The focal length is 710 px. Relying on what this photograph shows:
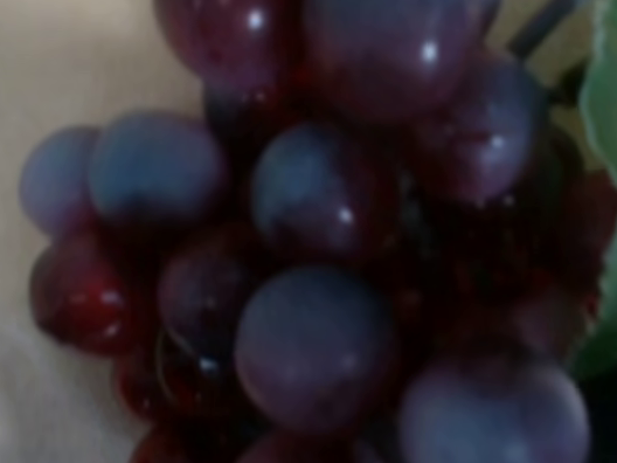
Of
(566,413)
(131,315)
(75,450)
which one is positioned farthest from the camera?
(75,450)

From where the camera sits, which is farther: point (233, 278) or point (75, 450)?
point (75, 450)

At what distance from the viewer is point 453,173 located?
0.261ft

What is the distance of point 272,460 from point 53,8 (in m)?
0.078

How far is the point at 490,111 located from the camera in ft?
0.250

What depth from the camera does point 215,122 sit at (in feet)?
0.310

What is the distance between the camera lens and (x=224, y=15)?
0.076m

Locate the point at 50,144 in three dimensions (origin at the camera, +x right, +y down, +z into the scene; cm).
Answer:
(-3.6, -1.2, 10.1)

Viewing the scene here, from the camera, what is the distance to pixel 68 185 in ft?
0.323

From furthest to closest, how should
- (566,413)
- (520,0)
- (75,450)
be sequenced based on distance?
(75,450), (520,0), (566,413)

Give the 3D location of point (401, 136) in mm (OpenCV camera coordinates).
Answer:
(11, -11, 81)

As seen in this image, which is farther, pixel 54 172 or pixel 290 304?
pixel 54 172

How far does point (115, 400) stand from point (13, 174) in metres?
0.046

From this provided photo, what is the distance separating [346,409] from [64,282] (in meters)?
0.040

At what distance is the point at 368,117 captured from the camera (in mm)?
75

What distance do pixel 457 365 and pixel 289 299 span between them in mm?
18

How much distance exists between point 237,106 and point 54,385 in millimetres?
73

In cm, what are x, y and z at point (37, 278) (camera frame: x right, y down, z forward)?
(-3.4, 0.6, 9.2)

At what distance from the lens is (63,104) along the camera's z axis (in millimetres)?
118

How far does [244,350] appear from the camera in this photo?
0.247ft

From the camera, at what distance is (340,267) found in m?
0.079

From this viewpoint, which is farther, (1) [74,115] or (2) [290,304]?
(1) [74,115]

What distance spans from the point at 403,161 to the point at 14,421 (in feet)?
0.315
